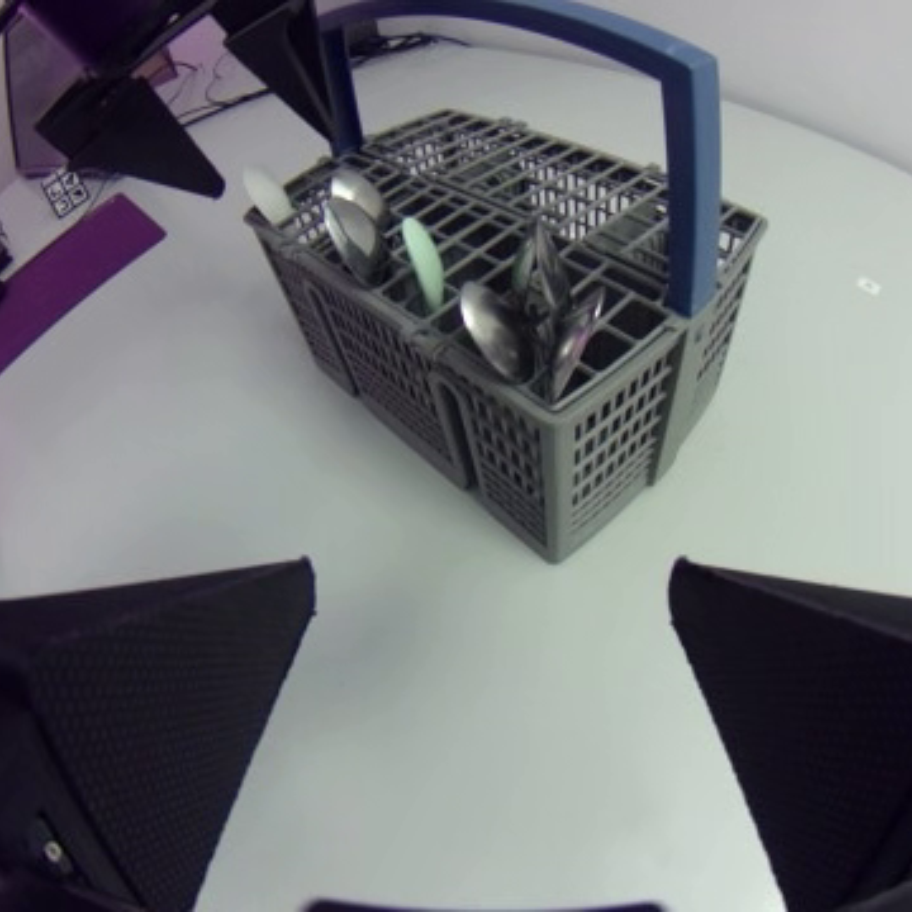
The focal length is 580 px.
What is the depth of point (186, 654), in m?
0.066
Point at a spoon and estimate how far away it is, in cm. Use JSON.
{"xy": [497, 328], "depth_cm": 16.9}
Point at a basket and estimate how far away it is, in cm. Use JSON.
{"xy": [553, 459], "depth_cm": 19.2}
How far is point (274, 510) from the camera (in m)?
0.300
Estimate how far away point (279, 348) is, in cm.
37.9
